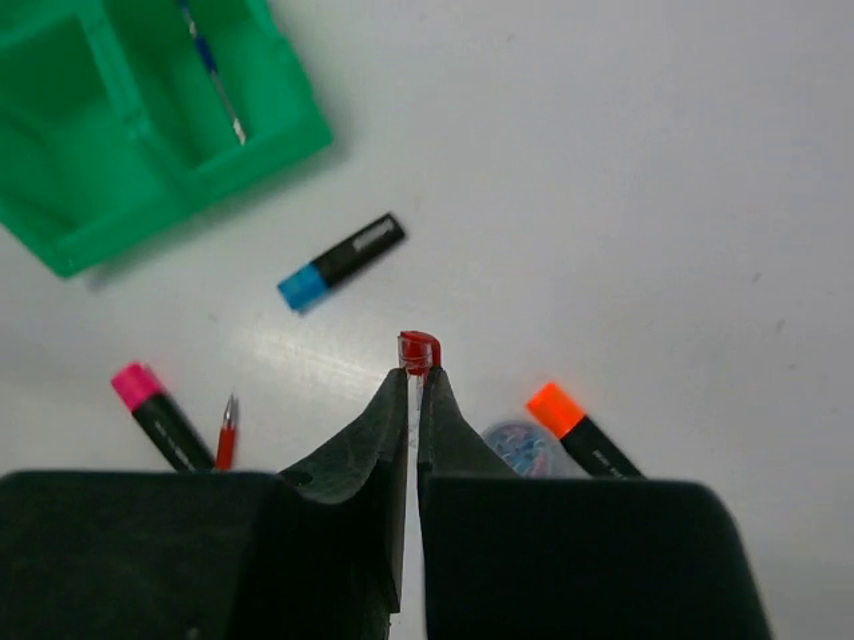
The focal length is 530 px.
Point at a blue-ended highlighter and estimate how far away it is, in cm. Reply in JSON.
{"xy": [343, 260], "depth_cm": 39.5}
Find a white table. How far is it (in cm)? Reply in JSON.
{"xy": [667, 200], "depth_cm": 39.2}
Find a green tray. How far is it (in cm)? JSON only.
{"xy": [135, 224], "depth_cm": 40.1}
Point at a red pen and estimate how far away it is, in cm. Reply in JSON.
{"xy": [228, 435], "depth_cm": 38.0}
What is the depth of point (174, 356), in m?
0.406
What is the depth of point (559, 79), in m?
0.430
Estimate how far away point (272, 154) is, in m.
0.403
